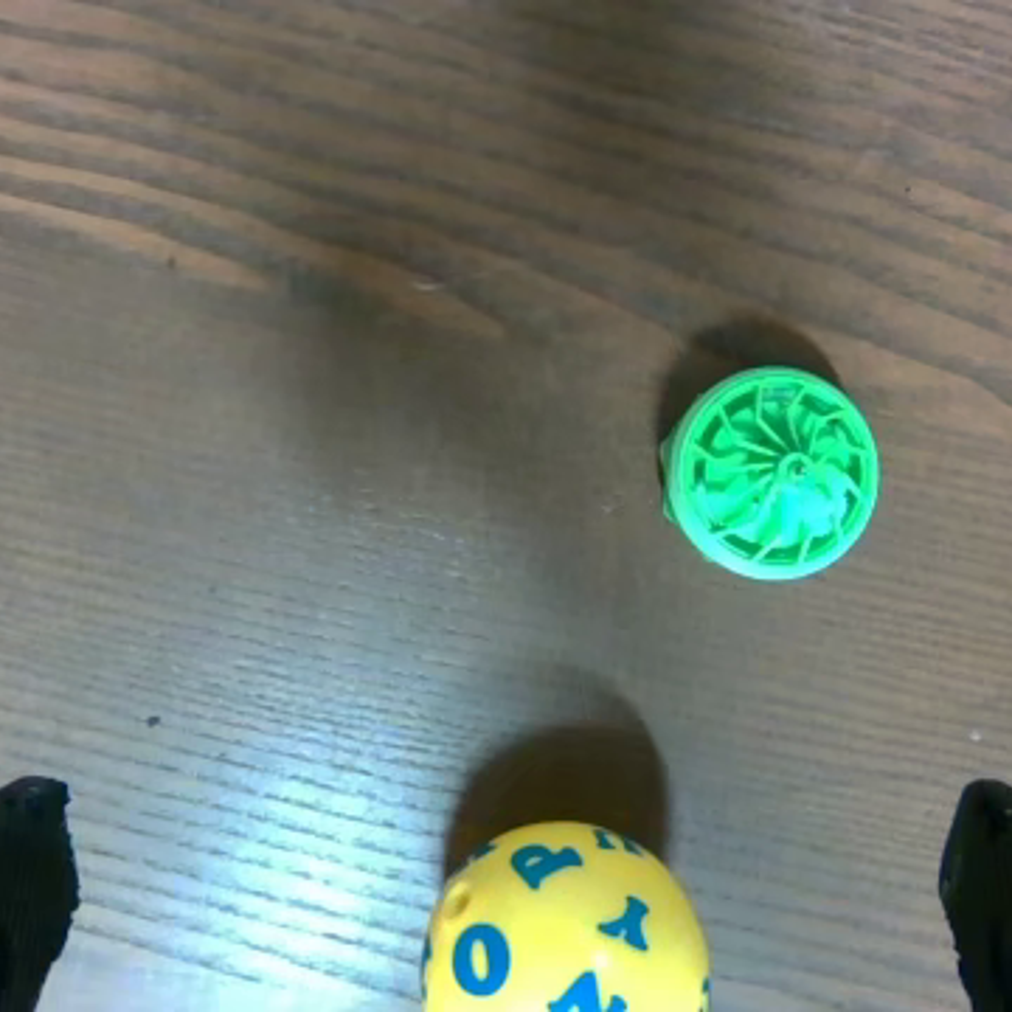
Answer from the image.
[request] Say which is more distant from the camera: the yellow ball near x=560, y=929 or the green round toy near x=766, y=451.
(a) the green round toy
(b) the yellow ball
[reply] a
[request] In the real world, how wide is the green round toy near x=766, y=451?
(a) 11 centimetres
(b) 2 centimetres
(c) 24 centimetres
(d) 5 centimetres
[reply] d
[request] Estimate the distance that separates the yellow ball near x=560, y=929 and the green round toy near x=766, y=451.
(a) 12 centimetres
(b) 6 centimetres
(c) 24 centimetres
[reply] a
